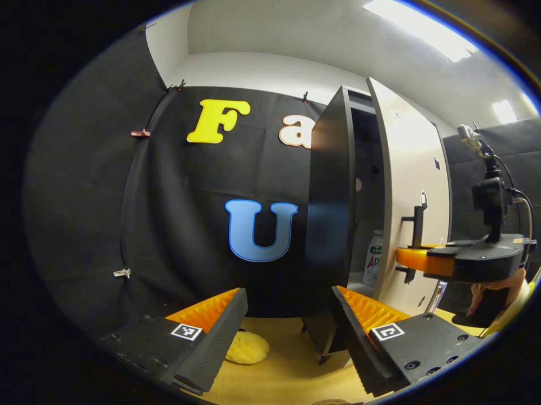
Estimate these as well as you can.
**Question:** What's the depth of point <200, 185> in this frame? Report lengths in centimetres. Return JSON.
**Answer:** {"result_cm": 75.6}

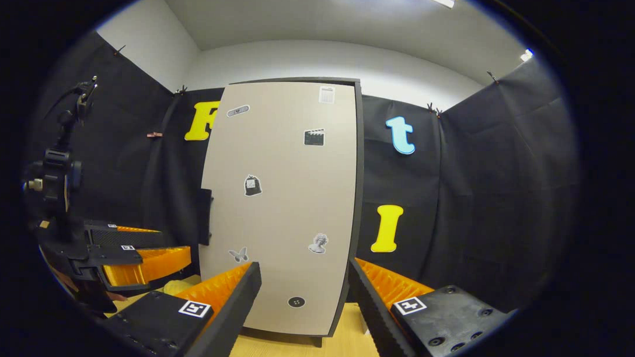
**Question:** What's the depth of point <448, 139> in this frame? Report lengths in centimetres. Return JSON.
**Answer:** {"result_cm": 94.7}

